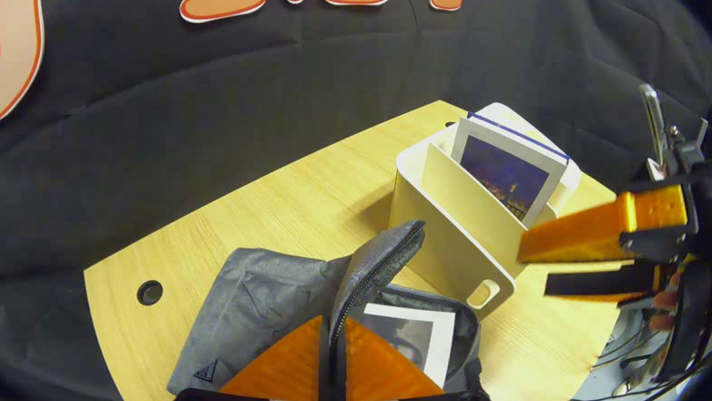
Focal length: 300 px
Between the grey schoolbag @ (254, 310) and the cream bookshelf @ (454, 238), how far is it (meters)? 0.292m
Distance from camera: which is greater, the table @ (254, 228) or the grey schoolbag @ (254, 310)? the table
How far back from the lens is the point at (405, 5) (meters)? 0.474m
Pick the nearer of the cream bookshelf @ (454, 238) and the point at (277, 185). the cream bookshelf @ (454, 238)
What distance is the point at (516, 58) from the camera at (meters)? 0.800m
